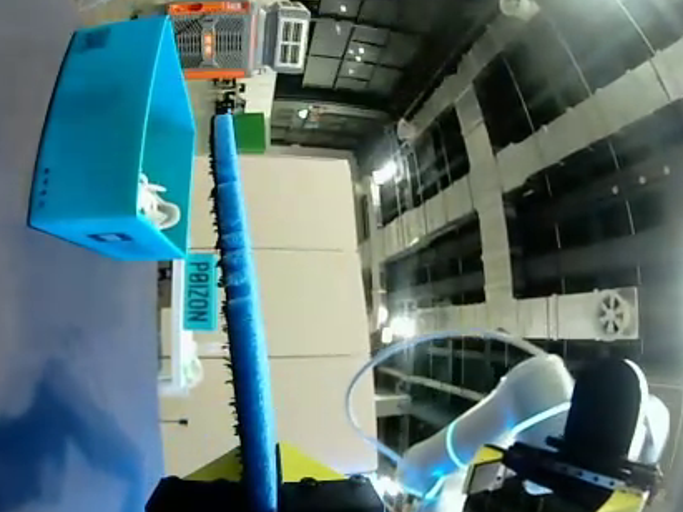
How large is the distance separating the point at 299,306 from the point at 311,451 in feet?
3.231

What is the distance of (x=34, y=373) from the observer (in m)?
0.266

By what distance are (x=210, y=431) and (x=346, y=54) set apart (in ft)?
26.466

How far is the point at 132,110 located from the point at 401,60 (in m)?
8.809

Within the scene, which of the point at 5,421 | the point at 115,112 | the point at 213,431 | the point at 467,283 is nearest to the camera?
the point at 5,421

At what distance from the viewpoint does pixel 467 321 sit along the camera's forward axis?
6.087 meters

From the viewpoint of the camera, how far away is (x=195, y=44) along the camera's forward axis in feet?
7.791

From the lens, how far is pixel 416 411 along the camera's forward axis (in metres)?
6.849

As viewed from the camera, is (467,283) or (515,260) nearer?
(515,260)

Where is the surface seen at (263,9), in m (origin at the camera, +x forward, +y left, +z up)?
(2.396, 0.510, 2.122)

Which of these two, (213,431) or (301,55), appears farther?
(301,55)

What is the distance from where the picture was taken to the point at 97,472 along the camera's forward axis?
38.2 centimetres

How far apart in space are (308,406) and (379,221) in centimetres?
671.7

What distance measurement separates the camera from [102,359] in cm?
47.7

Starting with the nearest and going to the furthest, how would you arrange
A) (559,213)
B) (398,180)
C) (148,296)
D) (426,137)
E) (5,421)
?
(5,421) → (148,296) → (559,213) → (426,137) → (398,180)

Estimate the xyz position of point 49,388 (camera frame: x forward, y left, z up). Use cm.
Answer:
(29.5, 35.2, -15.3)

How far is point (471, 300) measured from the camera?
6.244m

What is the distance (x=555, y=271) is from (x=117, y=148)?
5967 mm

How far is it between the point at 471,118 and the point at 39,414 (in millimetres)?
7444

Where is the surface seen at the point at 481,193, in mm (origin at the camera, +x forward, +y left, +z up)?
(6122, -2613, 1201)

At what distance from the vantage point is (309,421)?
2.083 metres

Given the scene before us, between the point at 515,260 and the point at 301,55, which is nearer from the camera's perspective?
the point at 301,55

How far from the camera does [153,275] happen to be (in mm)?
870
